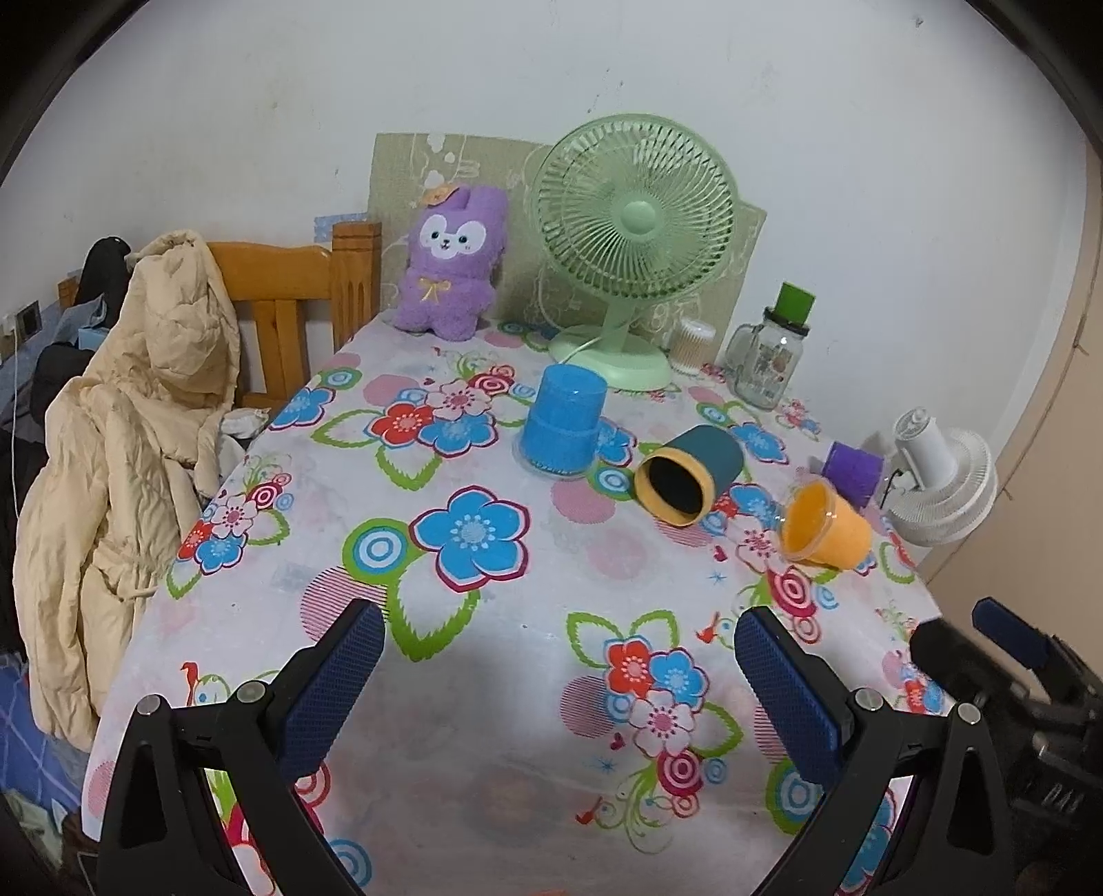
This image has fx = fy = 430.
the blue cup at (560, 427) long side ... 9.1 centimeters
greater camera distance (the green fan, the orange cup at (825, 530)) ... The green fan
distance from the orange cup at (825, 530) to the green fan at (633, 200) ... 34.4 centimeters
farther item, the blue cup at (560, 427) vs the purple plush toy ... The purple plush toy
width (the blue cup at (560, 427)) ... 5.8 centimeters
